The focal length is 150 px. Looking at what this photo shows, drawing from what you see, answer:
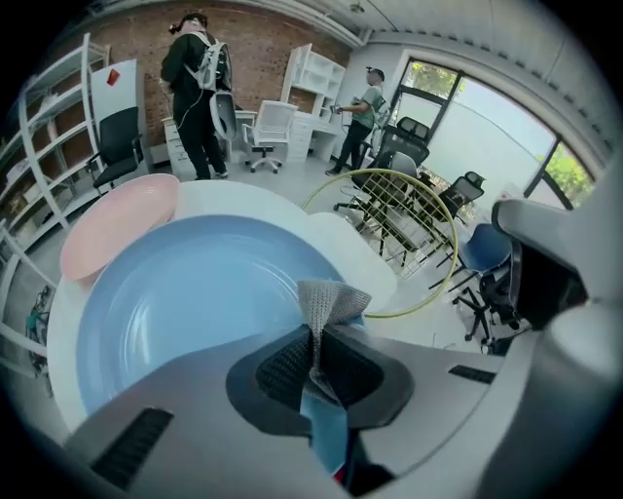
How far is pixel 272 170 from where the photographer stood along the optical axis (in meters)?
1.885

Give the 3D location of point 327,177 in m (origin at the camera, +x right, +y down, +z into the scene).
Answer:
(0.205, -1.169, 2.175)

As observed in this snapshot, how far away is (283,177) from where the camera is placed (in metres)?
1.805

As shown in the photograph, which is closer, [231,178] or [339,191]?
[231,178]

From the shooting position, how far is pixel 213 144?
1240 mm

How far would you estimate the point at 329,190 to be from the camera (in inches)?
74.20

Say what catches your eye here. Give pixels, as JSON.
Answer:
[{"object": "small grey cloth", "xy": [329, 306]}, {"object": "light blue plate", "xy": [186, 303]}, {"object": "pink plate", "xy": [117, 219]}]

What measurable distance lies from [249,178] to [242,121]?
3.146ft

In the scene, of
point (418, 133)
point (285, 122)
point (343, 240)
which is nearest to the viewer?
point (343, 240)

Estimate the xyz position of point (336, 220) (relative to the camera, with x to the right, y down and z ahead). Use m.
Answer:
(0.091, -0.131, 0.605)

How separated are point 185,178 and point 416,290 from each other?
2.819m

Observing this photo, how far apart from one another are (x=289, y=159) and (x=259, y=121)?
3.190ft

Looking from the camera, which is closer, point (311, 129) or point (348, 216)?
point (348, 216)

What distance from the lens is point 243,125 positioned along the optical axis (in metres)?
1.372

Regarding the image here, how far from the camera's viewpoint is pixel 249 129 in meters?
1.367

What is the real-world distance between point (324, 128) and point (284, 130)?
3.336 ft

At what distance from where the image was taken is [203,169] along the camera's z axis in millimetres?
1276

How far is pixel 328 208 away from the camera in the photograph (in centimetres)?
159.0
